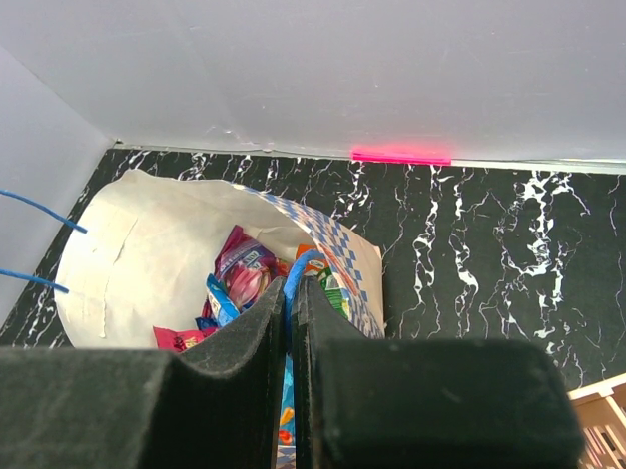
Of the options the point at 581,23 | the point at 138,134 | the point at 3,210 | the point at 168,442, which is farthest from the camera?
the point at 138,134

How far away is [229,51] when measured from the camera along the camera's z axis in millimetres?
559

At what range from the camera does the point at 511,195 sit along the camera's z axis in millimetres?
532

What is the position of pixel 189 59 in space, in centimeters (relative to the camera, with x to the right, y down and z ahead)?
(-18.9, -26.7, 59.8)

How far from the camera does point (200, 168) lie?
751 millimetres

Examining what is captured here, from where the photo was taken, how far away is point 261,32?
51.3 centimetres

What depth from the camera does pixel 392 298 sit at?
1.694 ft

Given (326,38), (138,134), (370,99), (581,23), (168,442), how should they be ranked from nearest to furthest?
(168,442) → (581,23) → (326,38) → (370,99) → (138,134)

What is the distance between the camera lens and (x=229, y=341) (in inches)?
3.39

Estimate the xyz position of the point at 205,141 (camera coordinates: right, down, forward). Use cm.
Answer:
(-21.0, -18.2, 76.6)

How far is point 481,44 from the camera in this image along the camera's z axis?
43.7 cm

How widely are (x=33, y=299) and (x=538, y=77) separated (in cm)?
88.4

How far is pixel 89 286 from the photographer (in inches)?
16.07

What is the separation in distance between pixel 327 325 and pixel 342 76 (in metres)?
0.50

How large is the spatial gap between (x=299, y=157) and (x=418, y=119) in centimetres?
21.9

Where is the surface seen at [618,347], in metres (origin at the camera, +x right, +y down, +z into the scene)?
(0.327, 0.121, 0.413)

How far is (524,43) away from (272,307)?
453mm

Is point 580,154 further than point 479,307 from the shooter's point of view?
Yes

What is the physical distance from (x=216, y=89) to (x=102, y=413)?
670 millimetres

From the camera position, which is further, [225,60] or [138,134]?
[138,134]

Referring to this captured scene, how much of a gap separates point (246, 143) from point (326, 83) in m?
0.23

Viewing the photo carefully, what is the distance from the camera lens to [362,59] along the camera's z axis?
0.50 m

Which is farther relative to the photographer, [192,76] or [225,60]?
[192,76]
